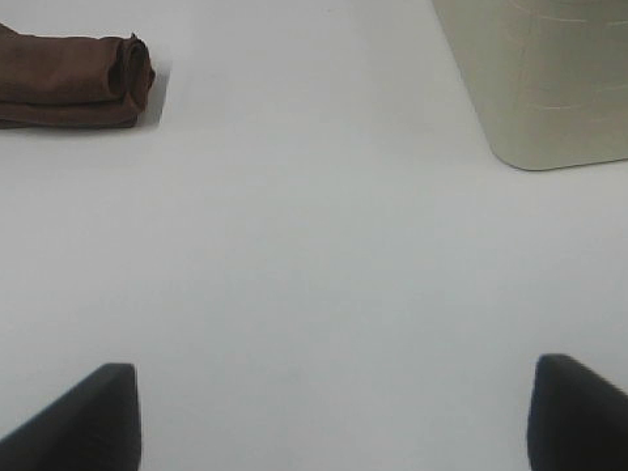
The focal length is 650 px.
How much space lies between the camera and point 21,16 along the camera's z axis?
1.924ft

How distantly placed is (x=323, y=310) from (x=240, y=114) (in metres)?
0.185

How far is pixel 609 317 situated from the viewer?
0.373m

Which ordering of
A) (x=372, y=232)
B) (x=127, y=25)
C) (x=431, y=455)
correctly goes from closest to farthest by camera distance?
1. (x=431, y=455)
2. (x=372, y=232)
3. (x=127, y=25)

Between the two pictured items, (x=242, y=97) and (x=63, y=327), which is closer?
(x=63, y=327)

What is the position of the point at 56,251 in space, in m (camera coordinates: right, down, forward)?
(-0.165, 0.011, 0.428)

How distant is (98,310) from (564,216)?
297 millimetres

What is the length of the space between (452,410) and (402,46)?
0.311m

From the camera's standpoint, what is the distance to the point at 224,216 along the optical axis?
1.437ft

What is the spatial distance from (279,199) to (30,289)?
16.5cm

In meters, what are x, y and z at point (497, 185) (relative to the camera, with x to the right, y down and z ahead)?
(0.124, -0.034, 0.439)

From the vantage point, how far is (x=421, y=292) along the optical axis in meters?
0.392

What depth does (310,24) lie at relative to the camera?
1.839ft

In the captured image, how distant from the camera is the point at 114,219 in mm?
443

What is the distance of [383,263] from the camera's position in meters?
0.406

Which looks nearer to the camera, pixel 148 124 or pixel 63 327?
pixel 63 327

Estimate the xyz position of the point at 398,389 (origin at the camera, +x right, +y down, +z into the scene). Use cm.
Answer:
(4.6, 8.4, 35.5)

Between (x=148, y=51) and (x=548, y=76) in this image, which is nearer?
(x=548, y=76)

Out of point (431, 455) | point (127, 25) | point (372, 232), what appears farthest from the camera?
point (127, 25)

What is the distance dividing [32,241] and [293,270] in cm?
17.4

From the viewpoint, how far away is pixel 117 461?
109mm

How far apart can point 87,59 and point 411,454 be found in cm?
36.1

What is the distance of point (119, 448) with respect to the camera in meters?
0.109
